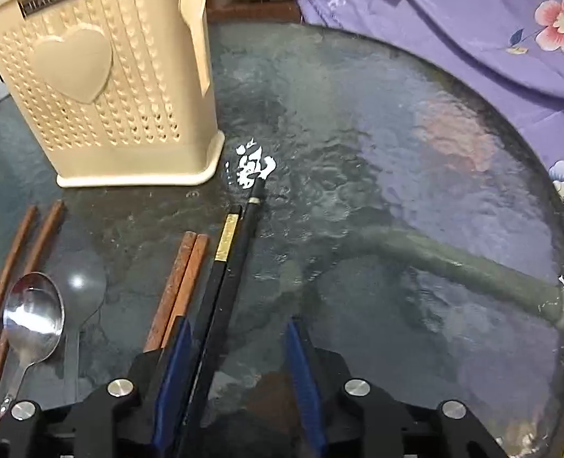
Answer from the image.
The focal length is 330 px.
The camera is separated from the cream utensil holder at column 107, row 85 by 0.16 m.
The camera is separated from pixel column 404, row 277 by 0.17 m.
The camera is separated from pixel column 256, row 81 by 0.33 m.
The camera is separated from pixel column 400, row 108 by 0.30 m.
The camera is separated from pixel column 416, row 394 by 0.13 m.
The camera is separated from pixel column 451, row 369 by 0.14 m.
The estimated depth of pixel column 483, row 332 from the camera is 0.15 m.
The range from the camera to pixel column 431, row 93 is 0.32 m.
